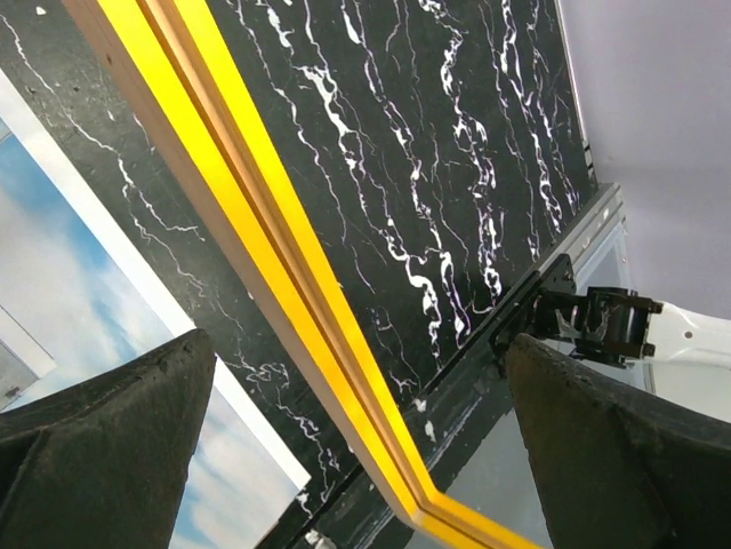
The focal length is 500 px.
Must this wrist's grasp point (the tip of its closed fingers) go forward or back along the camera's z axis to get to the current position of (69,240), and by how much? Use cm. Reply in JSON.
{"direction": "forward", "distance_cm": 13.5}

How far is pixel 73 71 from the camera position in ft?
0.93

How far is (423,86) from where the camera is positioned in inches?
18.66

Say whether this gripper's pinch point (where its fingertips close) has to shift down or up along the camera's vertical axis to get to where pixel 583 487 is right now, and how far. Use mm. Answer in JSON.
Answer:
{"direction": "down", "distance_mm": 23}

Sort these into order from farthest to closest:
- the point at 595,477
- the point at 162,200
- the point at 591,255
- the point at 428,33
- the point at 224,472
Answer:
the point at 591,255 → the point at 428,33 → the point at 224,472 → the point at 162,200 → the point at 595,477

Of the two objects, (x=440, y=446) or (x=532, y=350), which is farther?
(x=440, y=446)

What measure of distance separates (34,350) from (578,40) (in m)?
0.74

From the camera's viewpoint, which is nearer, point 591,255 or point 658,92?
point 658,92

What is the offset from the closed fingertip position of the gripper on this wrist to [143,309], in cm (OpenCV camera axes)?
(-14.0, 0.3, 16.7)

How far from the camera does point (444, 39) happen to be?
1.606 feet

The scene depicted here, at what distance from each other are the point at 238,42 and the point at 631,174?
64.6 cm

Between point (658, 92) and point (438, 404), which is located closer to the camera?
point (438, 404)

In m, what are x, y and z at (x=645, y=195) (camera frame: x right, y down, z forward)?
(0.437, -0.123, 0.763)

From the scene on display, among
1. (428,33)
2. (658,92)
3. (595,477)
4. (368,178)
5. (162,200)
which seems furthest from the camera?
(658,92)

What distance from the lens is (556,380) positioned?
11.0 cm

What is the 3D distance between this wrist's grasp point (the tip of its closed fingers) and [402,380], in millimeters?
356

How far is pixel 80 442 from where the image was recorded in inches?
3.13

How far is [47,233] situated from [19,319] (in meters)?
0.05

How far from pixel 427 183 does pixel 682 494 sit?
0.44 meters

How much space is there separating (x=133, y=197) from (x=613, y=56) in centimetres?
65.7

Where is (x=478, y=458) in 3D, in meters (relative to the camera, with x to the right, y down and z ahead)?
(0.137, 0.223, 0.595)

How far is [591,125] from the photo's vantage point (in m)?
0.75

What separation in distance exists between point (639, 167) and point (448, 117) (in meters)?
0.41

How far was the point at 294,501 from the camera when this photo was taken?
0.41 metres

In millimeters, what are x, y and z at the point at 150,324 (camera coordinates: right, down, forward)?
(-140, 32, 320)

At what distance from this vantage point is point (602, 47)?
67.7 cm

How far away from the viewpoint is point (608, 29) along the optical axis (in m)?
0.66
